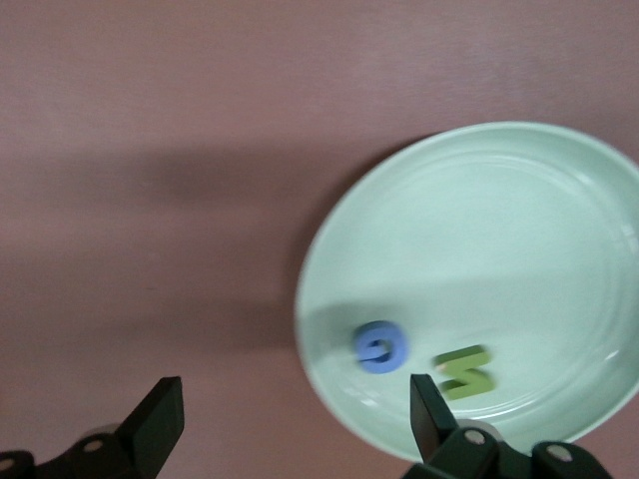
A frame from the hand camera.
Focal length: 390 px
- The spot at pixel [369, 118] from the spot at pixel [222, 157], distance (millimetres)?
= 80
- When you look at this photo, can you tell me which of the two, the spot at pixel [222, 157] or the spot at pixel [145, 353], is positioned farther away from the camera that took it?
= spot at pixel [145, 353]
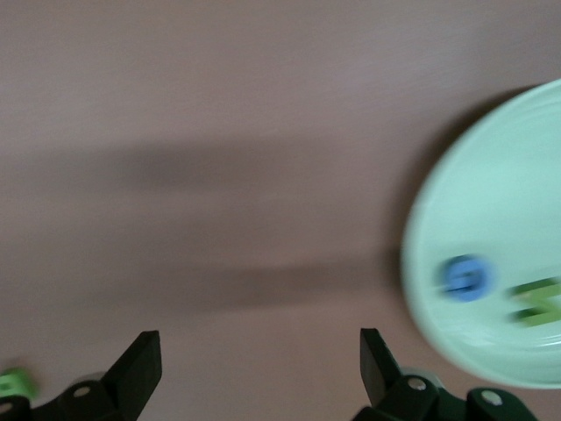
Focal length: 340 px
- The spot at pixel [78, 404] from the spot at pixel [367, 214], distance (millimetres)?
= 179
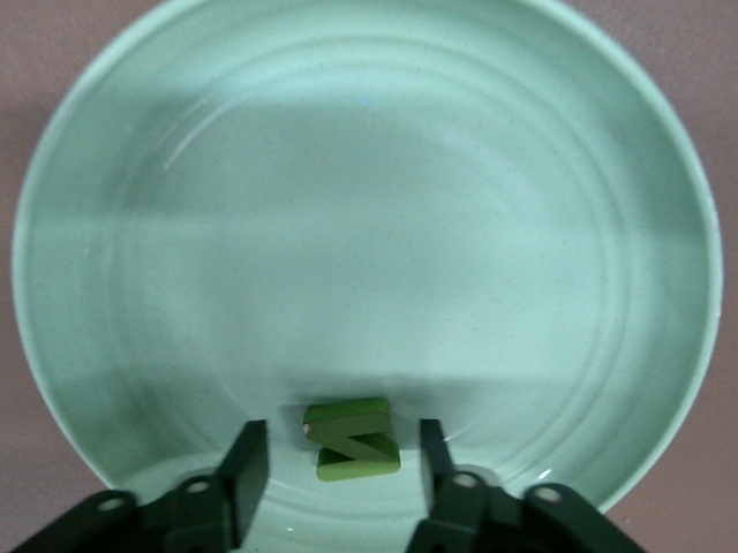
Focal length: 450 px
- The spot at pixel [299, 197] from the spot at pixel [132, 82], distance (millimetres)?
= 51
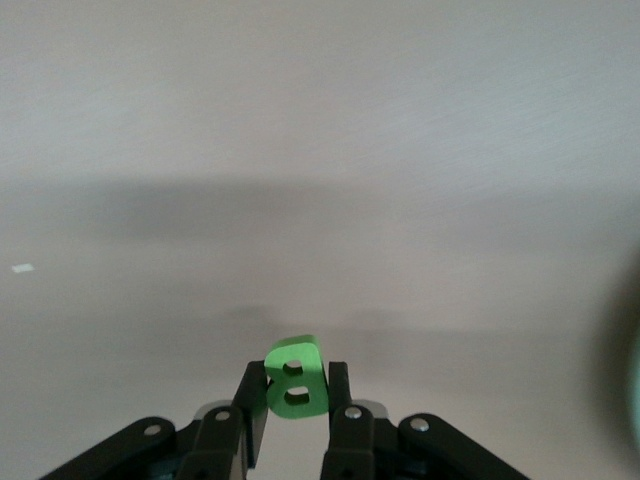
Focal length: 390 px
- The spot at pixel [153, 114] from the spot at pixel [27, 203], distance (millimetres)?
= 84
